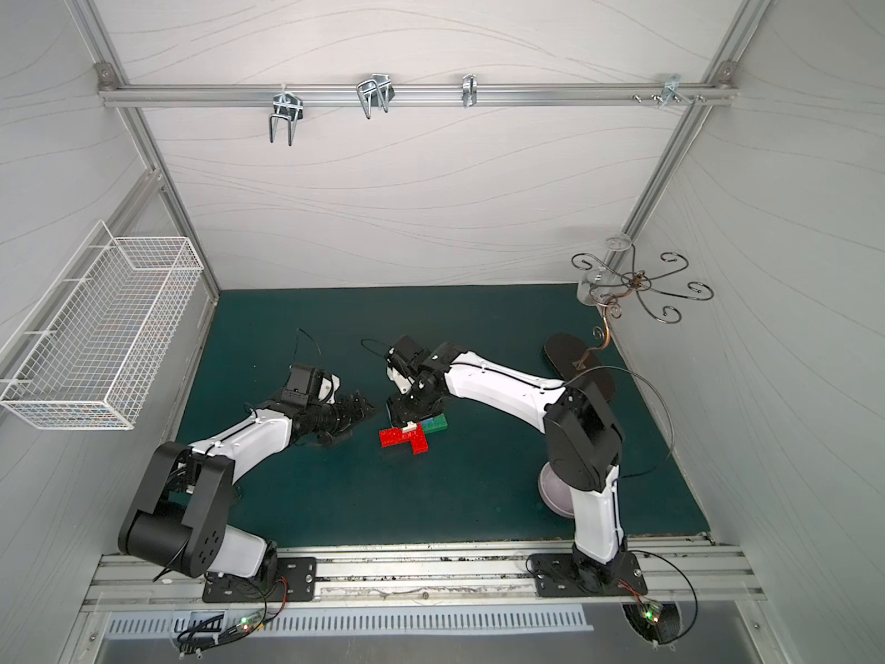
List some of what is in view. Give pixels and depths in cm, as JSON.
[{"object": "white wire basket", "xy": [92, 347], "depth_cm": 70.3}, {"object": "right controller board", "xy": [659, 622], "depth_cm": 73.5}, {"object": "left controller board with wires", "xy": [193, 638], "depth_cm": 70.9}, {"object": "copper jewelry stand", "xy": [583, 368], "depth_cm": 104.1}]
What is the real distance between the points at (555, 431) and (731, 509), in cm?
60.8
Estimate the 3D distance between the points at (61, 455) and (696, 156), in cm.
139.3
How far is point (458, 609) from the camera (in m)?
0.731
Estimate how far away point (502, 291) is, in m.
1.224
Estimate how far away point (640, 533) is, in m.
0.812
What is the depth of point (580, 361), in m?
1.034
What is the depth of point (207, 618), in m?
0.732
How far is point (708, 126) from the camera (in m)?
0.864
